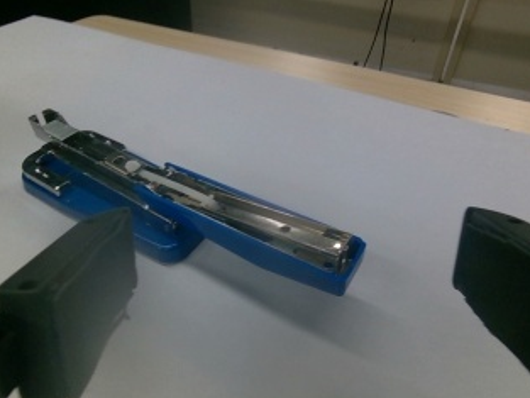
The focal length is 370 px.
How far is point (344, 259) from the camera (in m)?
0.142
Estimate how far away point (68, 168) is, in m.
0.216
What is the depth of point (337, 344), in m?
0.155
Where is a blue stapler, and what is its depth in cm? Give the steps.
Position in the image: (90, 178)
Endpoints: (164, 263), (200, 176)
Size in the image = sqrt((200 - 164)^2 + (263 - 176)^2) = 94 px
Actual size: about 4.8 cm
Distance = focal length * actual size / size in the image = 370 * 4.8 / 94 = 18.9 cm
